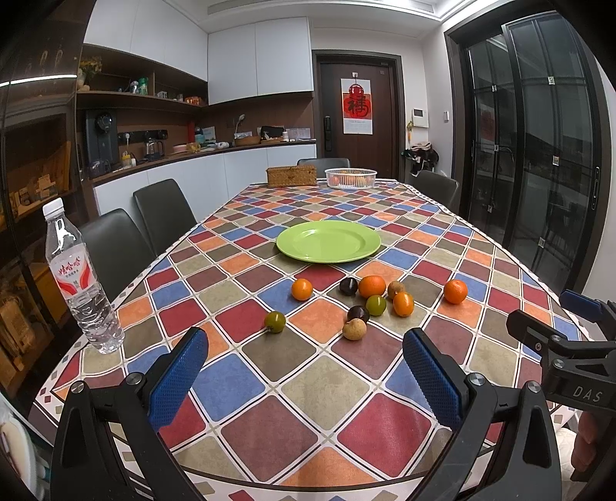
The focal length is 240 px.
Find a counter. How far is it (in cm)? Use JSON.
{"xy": [308, 428], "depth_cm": 17.3}
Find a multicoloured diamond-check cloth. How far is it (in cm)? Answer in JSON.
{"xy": [293, 389], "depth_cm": 21.1}
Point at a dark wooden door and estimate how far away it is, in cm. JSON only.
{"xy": [384, 128], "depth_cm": 222.7}
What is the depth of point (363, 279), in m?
0.32
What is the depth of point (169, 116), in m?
1.58
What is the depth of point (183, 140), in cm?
190.2
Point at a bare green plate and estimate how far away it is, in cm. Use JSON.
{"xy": [328, 242], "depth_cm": 50.7}
